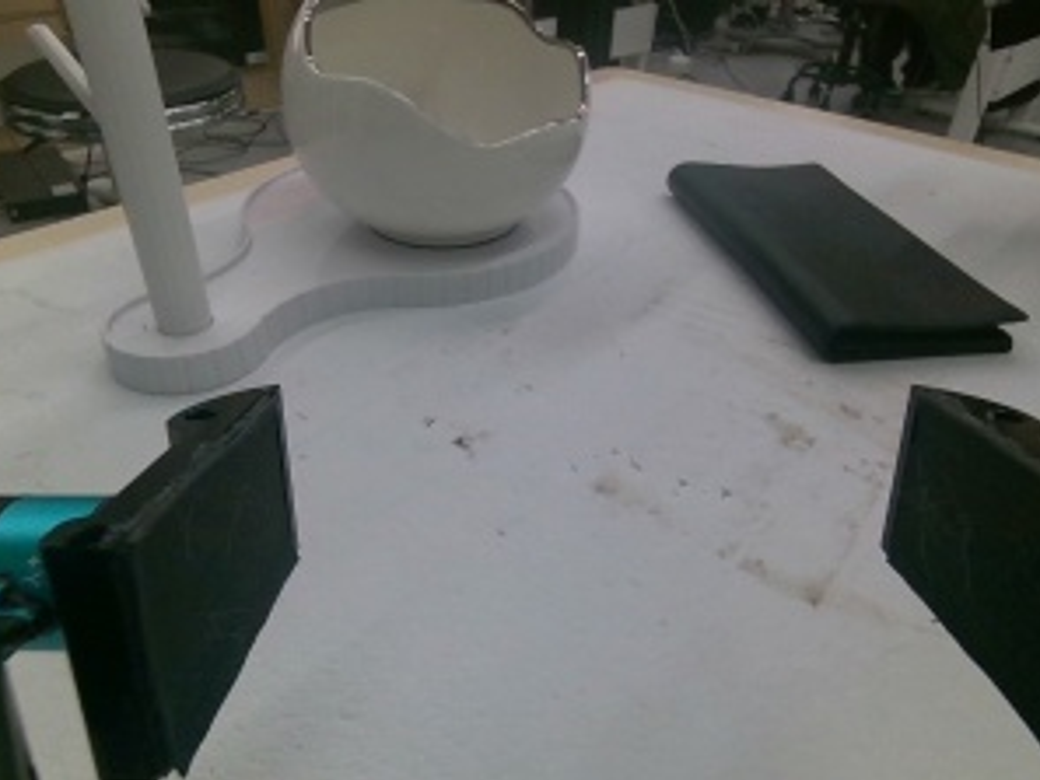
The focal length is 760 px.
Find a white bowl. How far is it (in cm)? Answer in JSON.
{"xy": [400, 113], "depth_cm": 28.6}
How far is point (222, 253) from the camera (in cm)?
33.6
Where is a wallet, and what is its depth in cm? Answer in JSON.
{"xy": [880, 302], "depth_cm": 31.5}
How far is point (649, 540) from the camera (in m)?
0.226
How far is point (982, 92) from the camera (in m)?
2.204
